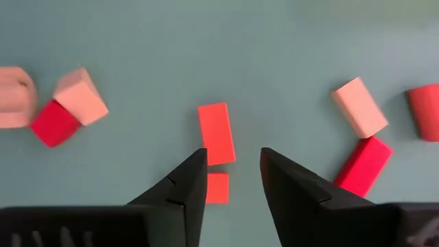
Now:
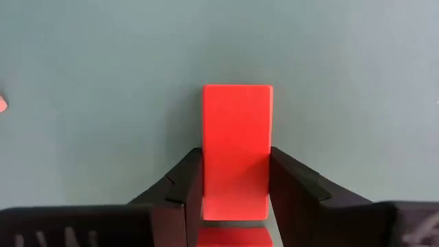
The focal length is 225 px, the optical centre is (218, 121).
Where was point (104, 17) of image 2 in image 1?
[163, 75]
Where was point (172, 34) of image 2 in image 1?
[192, 83]
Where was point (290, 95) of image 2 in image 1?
[244, 109]
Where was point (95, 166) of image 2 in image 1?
[153, 140]
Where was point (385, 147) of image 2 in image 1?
[290, 135]
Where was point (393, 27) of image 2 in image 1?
[288, 81]
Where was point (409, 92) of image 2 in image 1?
[299, 109]
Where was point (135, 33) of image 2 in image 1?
[176, 82]
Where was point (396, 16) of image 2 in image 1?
[289, 76]
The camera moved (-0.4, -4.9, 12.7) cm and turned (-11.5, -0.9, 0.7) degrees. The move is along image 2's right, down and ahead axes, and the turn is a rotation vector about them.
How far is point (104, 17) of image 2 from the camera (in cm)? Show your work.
In image 1: (163, 75)
Lens distortion: small
Corrected for the turn = (163, 75) rotated by (11.5, 0.9, -0.7) degrees = (162, 26)
Parallax in x = 162 - 104 = 58 px
Pixels from centre = 162 - 218 = -56 px
Depth = (focal length · move right - pixels from centre · move ahead) / parallax = (225 · (-0.4) - (-56) · 12.7) / 58 = (-90 - (-711.2)) / 58 = 621.2 / 58 = 10.7 cm
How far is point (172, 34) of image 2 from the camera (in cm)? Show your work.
In image 1: (192, 83)
Lens distortion: small
Corrected for the turn = (192, 83) rotated by (11.5, 0.9, -0.7) degrees = (193, 35)
Parallax in x = 193 - 172 = 21 px
Pixels from centre = 193 - 218 = -25 px
Depth = (focal length · move right - pixels from centre · move ahead) / parallax = (225 · (-0.4) - (-25) · 12.7) / 21 = (-90 - (-317.5)) / 21 = 227.5 / 21 = 10.8 cm
